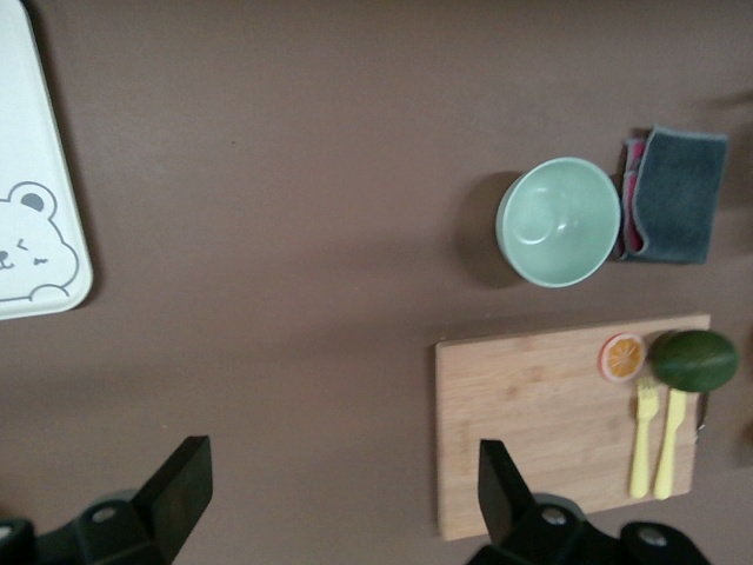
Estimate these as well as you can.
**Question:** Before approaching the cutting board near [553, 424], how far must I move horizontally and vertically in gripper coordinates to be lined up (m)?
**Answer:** right 0.211 and down 0.139

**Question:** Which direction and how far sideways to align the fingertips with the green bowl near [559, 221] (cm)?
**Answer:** right 19.7

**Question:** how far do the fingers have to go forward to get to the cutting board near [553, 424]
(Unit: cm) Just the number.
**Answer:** 33.4

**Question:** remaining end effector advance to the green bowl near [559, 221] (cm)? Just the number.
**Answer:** 30.9

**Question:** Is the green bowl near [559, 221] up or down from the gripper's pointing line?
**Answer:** up

